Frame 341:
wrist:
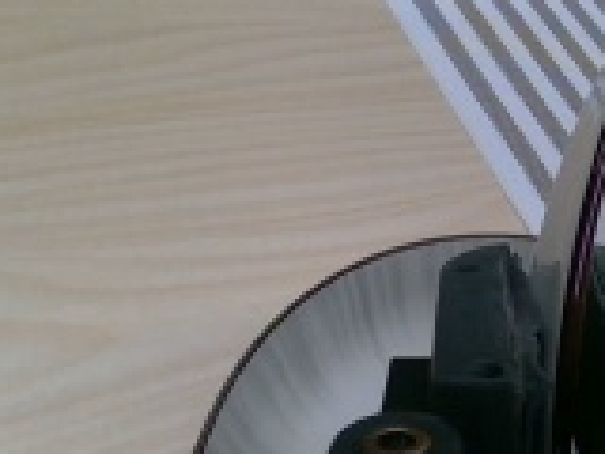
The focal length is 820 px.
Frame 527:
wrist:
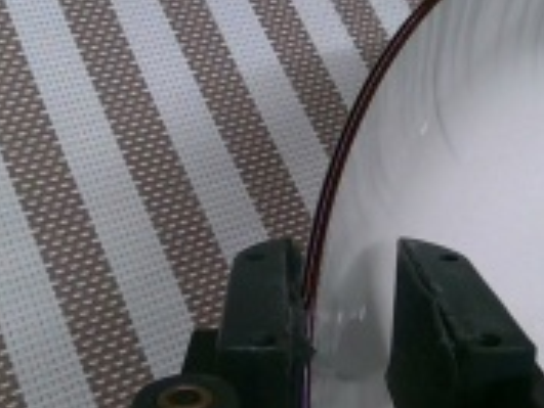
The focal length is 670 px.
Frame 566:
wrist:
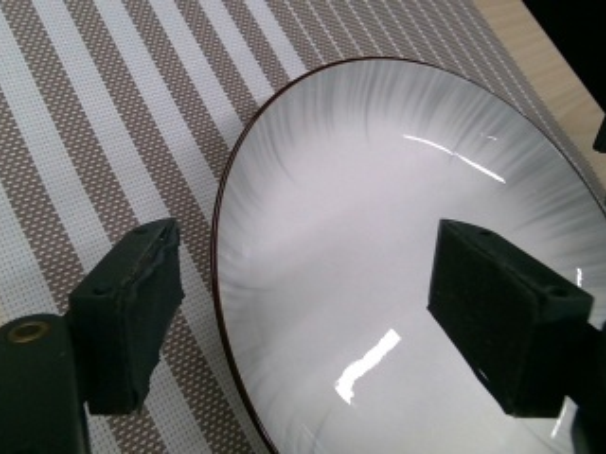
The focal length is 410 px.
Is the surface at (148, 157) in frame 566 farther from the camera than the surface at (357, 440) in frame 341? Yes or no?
Yes.

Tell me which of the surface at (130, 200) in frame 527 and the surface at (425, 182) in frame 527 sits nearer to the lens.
surface at (425, 182) in frame 527

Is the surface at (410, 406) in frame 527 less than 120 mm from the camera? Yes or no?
Yes.

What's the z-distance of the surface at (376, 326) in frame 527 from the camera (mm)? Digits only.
106

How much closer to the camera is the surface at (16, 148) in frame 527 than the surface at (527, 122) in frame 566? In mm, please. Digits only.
57

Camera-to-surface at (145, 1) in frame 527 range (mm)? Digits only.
164

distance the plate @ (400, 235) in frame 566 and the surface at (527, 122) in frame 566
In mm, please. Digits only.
79

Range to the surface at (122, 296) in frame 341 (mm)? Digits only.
242

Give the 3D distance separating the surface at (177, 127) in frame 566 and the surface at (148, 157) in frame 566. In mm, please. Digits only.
18

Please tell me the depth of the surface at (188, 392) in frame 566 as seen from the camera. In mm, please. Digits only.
130

